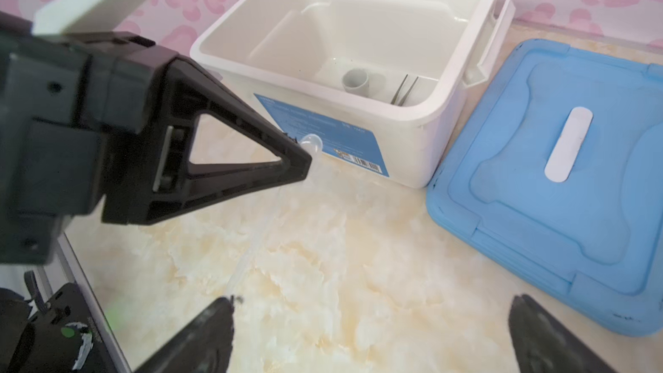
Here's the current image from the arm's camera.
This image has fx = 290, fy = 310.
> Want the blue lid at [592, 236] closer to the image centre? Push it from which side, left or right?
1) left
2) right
2)
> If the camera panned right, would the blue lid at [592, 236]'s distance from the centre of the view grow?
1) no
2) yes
1)
